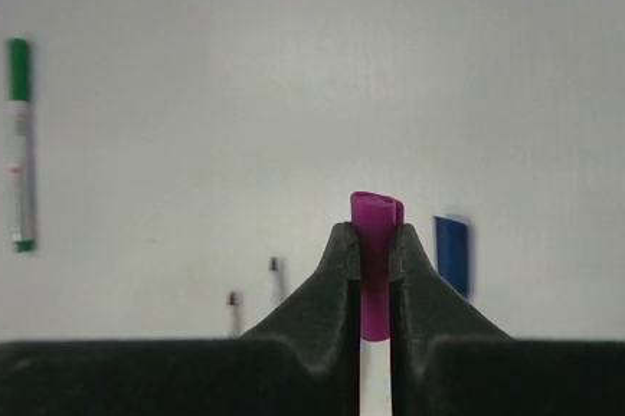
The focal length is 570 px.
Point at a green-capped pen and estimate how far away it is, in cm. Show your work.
Position in the image: (18, 46)
Opposite edges: (18, 39), (23, 251)
Size in pixels = sqrt((23 - 18)**2 + (251 - 39)**2) = 212 px
Real size ~ 14.0 cm
Distance from the camera = focal length * real size / size in pixels = 570 * 14.0 / 212 = 37.6 cm
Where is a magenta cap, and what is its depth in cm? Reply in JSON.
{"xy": [376, 215], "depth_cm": 14.0}
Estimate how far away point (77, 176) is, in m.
0.355
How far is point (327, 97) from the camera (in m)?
0.281
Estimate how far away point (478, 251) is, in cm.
24.7
